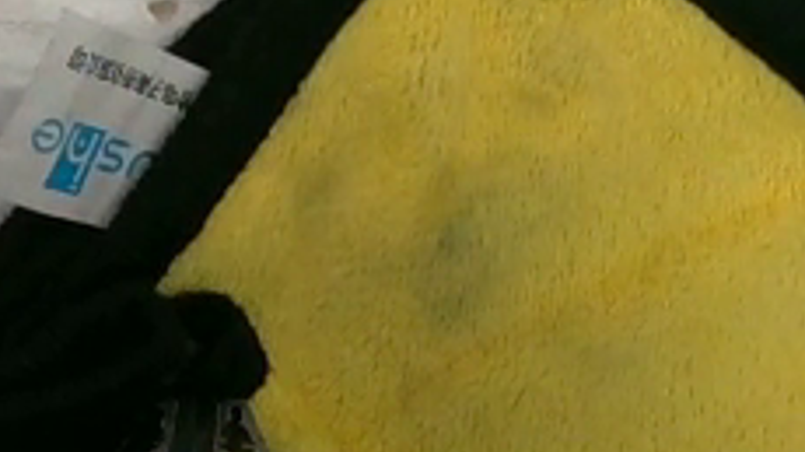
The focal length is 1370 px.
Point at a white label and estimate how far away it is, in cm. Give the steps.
Pixel: (103, 99)
Opposite edges: (49, 211), (137, 39)
Size in pixels = √((137 - 49)² + (211 - 39)²) = 193 px
Physical size ≈ 2.1 cm
Distance from the camera = focal length × physical size / size in pixels = 1370 × 2.1 / 193 = 14.9 cm
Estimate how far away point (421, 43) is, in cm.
15.7
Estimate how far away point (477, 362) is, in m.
0.160
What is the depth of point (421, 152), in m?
0.158
